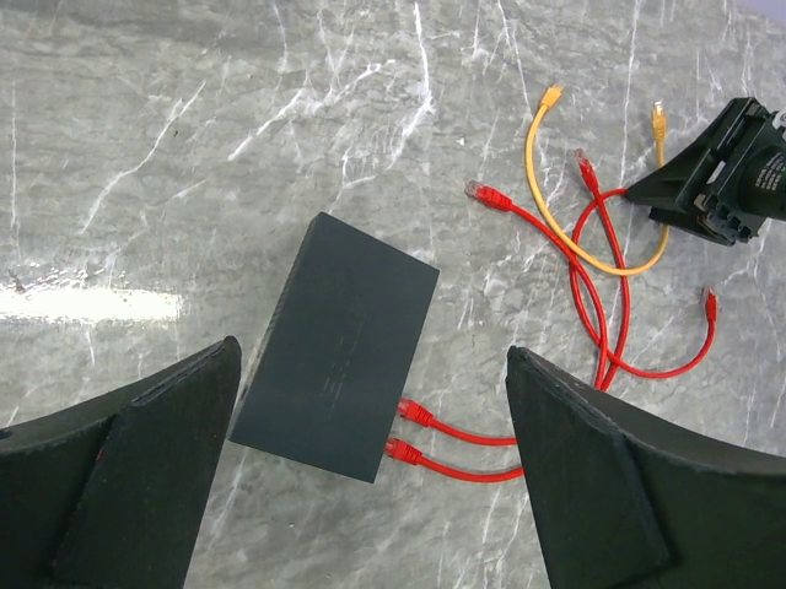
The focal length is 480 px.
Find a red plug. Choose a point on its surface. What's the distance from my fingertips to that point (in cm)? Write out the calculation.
Where the fingertips would meet: at (372, 354), depth: about 14.9 cm
Red plug: at (475, 190), depth: about 40.4 cm
Ahead = object depth - fingertip depth = 40.4 - 14.9 = 25.5 cm
Right of the fingertips: about 7.7 cm
Down from the fingertips: about -10.7 cm
Total distance = sqrt(ahead^2 + right^2 + down^2) = sqrt(25.5^2 + 7.7^2 + (-10.7)^2) = 28.7 cm
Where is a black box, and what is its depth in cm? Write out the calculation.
Pixel: (317, 404)
Opposite edges: (299, 460), (373, 238)
Apparent span = sqrt((373 - 299)^2 + (460 - 238)^2) = 234 px
Physical span: about 15.6 cm
Distance = focal length * physical span / apparent span = 480 * 15.6 / 234 = 32.0 cm
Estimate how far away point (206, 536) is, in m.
0.293
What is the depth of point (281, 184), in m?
0.345
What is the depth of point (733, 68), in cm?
62.4
